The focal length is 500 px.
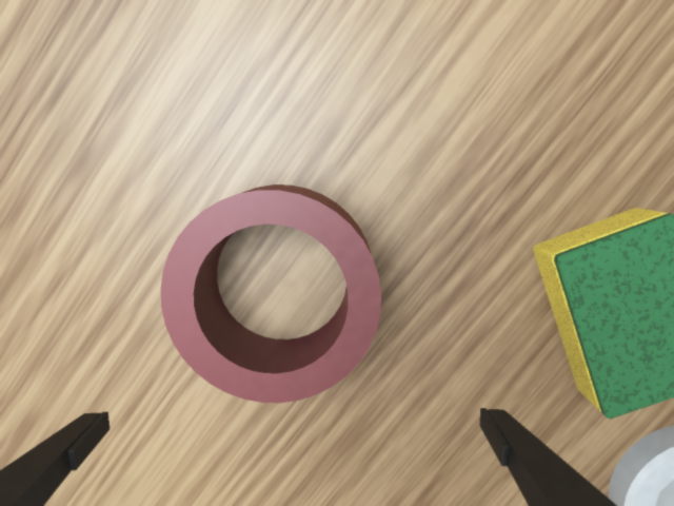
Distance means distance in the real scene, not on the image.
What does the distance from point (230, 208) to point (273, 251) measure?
0.058 meters

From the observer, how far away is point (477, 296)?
29.1 centimetres

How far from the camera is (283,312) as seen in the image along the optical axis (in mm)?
294

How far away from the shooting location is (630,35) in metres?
0.264

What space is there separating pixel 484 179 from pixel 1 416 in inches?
12.83

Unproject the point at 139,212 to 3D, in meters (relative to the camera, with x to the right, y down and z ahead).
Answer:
(-0.113, -0.023, 0.283)

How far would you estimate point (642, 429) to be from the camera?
30.7 cm

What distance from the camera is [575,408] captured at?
304 millimetres

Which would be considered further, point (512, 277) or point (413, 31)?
point (512, 277)

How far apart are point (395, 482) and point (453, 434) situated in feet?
0.159

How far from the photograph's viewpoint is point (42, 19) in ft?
0.865

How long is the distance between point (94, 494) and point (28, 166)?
208 millimetres

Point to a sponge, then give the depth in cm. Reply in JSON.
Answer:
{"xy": [615, 307], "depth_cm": 25.6}

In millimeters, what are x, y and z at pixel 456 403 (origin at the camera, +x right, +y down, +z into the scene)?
(73, 92, 304)

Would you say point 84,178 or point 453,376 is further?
point 453,376

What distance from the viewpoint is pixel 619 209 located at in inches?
11.07

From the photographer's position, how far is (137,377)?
302 mm

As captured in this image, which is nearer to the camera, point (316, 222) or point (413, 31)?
point (316, 222)
